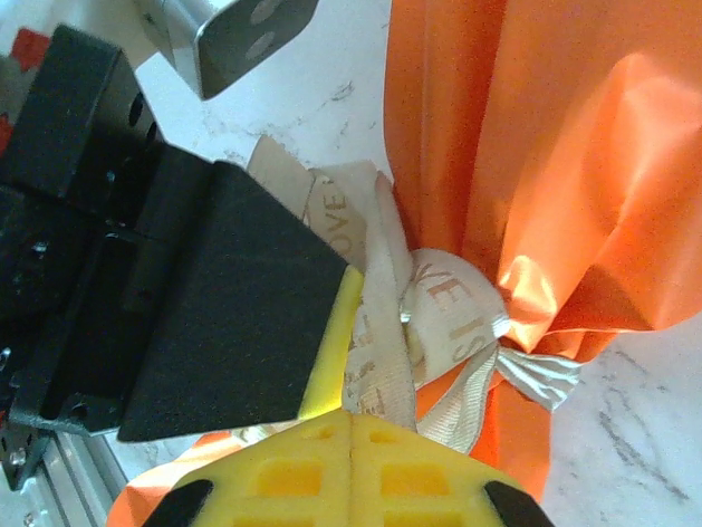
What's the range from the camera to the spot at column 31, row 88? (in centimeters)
6.2
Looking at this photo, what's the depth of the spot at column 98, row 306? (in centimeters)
8.3
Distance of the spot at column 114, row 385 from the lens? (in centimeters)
8.7
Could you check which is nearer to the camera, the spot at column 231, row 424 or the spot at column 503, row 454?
spot at column 231, row 424
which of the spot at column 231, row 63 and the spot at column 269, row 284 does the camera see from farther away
spot at column 231, row 63
